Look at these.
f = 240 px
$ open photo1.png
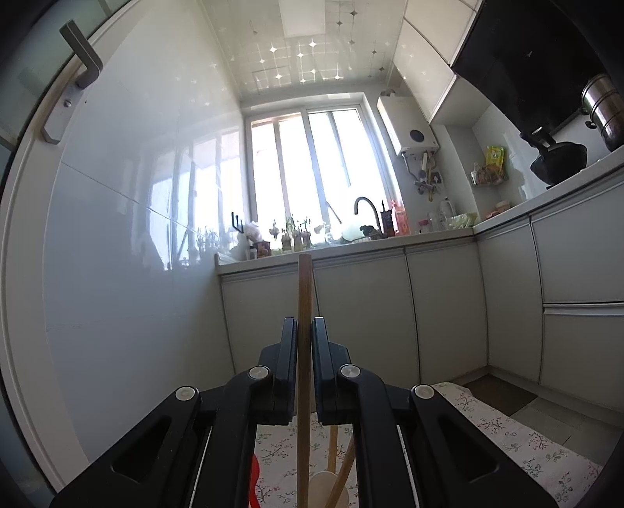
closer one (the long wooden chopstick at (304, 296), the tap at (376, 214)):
The long wooden chopstick.
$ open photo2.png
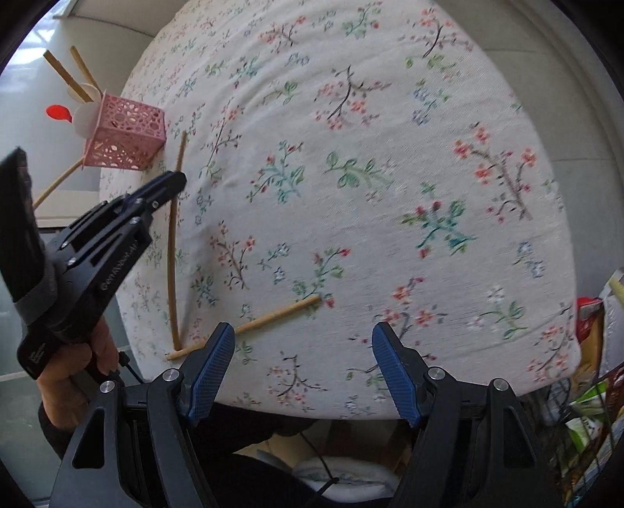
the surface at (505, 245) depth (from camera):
10cm.
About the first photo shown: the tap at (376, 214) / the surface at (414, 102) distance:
108cm.
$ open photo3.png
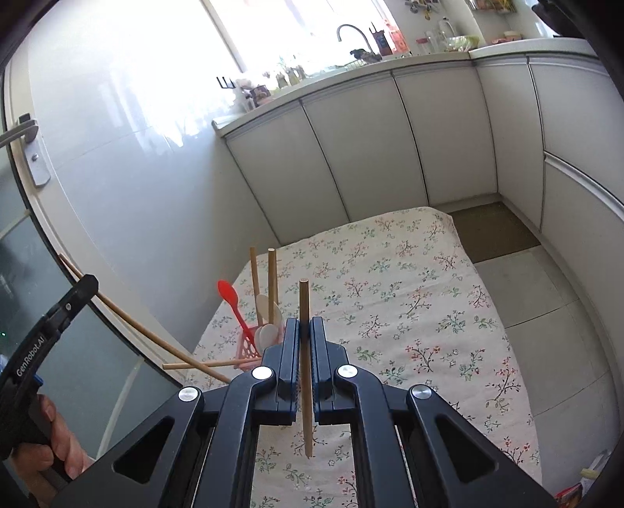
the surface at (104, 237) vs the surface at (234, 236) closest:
The surface at (104, 237).
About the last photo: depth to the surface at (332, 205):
112cm.
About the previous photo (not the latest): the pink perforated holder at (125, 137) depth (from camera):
19cm.
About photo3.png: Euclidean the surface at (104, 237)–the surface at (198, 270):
35cm.
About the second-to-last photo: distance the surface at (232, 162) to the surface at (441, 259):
17cm.
